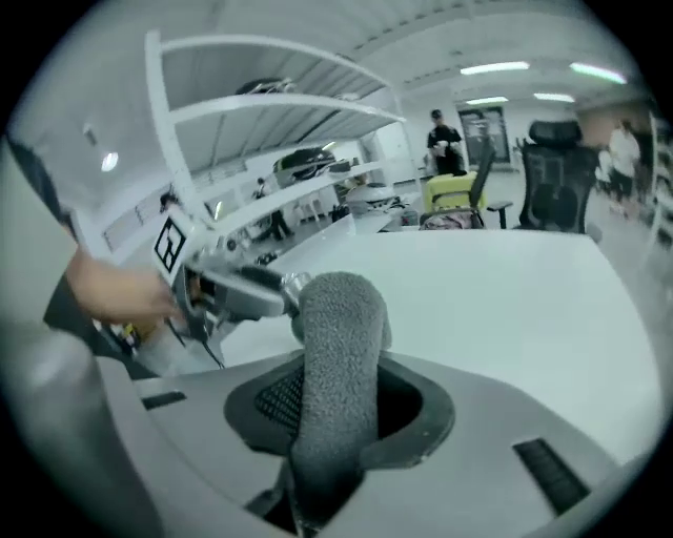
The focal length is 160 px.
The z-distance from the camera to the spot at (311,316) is 7.6cm.
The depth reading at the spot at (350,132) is 131.1cm.
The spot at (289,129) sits 83.2cm from the camera.
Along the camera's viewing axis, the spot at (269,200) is 53.1cm out.
